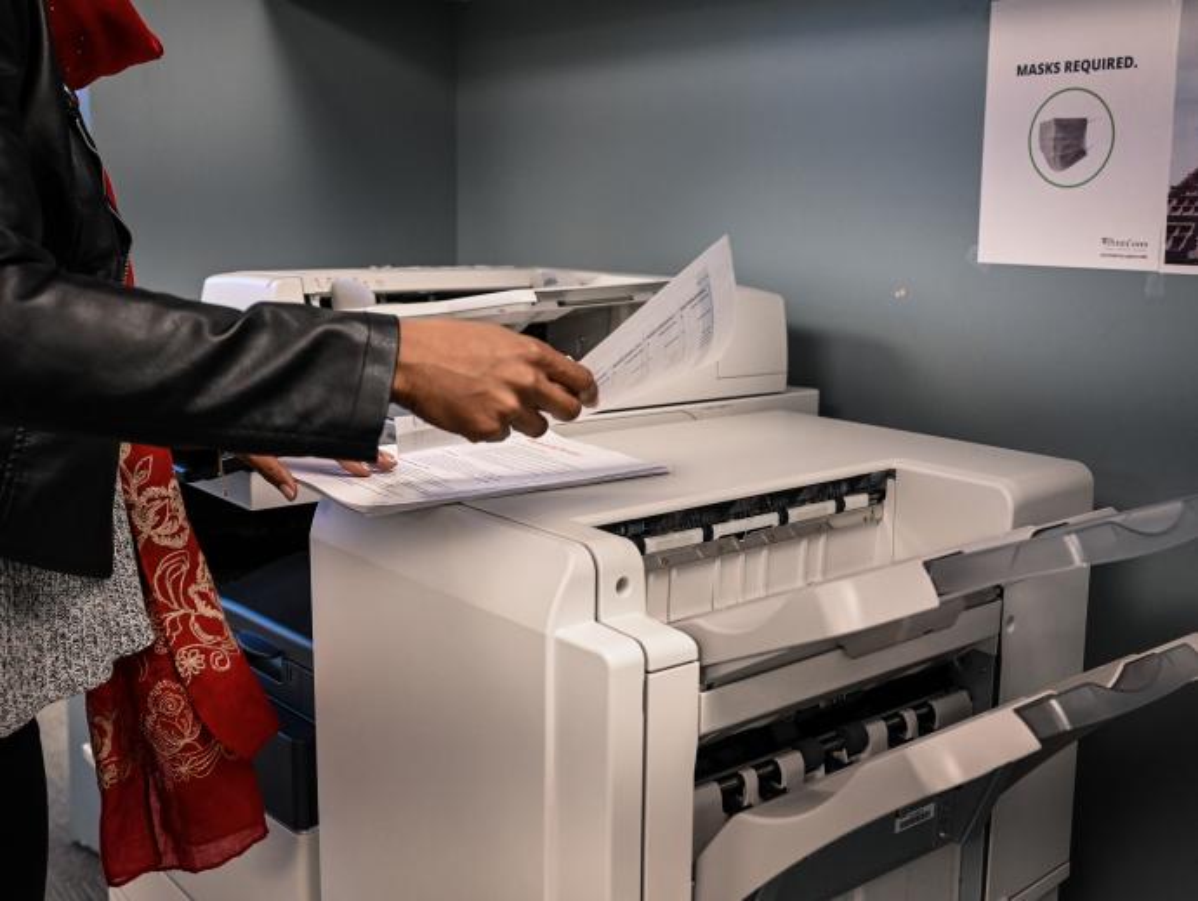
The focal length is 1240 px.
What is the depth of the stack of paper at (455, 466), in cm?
105.4
